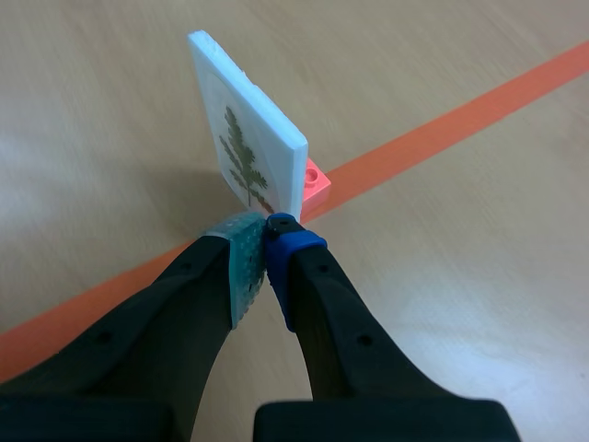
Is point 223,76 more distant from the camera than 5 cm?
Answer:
Yes
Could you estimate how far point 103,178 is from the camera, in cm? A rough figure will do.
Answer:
20 cm
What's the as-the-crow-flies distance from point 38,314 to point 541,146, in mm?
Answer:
294 mm
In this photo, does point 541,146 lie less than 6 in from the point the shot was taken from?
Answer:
No
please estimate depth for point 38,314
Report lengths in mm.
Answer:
169 mm
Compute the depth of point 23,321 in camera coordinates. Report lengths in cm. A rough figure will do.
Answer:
17 cm
